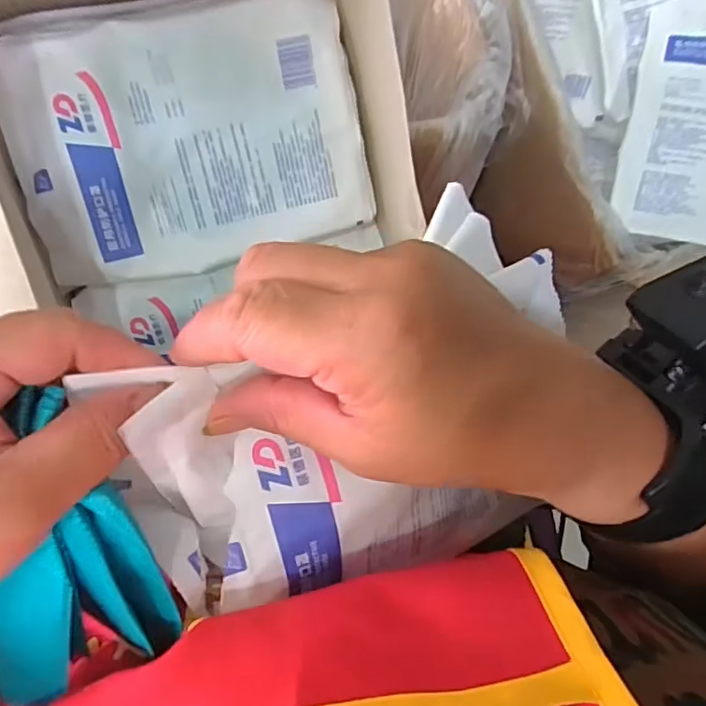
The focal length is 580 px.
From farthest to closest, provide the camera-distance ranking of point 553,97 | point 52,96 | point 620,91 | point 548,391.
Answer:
point 620,91, point 553,97, point 52,96, point 548,391

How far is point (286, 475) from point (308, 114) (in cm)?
23.3

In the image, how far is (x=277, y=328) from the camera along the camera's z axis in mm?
157

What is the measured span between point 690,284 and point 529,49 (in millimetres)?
378

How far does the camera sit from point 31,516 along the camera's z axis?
15.6 centimetres

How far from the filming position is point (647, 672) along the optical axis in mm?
171

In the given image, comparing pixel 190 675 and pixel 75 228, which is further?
pixel 75 228

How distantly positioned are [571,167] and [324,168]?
0.240 m

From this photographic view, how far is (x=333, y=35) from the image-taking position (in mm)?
349

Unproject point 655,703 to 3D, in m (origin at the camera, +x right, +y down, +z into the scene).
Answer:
(0.087, 0.102, 0.163)

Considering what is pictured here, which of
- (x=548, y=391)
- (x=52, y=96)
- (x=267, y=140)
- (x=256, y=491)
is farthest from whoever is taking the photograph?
(x=267, y=140)

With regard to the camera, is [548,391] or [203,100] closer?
[548,391]

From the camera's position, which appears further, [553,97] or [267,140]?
[553,97]

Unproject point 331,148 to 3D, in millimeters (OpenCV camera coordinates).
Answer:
(-15, -119, 359)

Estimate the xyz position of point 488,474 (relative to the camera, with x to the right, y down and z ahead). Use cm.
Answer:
(4.1, 3.8, 17.8)

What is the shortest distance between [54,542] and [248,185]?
0.236m

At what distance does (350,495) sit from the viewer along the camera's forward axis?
211mm

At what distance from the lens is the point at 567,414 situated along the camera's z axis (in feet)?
0.592

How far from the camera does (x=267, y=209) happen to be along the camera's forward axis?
353mm

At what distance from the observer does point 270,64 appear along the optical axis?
339 mm

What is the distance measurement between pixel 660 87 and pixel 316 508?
0.502 metres

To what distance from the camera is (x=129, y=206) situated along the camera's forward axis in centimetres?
32.8

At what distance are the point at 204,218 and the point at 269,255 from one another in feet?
0.595
